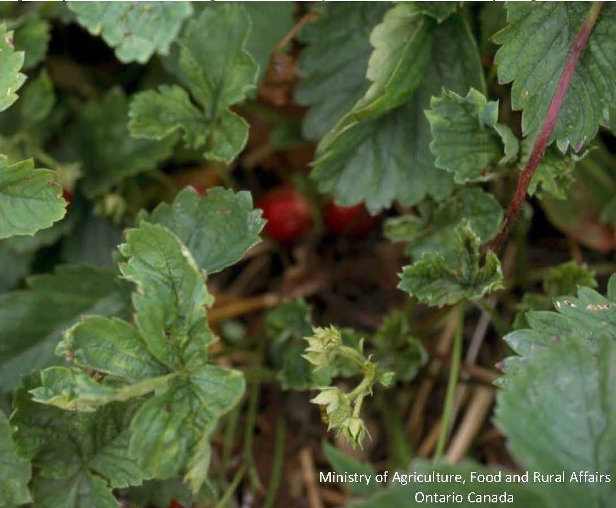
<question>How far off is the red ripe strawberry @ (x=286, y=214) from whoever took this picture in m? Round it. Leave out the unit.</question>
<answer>0.55</answer>
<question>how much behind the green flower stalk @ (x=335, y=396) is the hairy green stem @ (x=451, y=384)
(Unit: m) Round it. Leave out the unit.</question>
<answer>0.06</answer>
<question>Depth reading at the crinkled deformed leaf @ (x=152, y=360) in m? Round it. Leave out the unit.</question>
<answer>0.39</answer>
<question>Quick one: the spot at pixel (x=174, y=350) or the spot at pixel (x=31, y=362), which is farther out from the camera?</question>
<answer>spot at pixel (x=31, y=362)</answer>
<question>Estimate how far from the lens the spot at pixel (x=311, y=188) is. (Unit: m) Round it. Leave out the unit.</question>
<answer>0.54</answer>
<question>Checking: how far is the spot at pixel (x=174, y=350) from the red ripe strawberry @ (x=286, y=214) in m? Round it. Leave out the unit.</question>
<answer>0.17</answer>
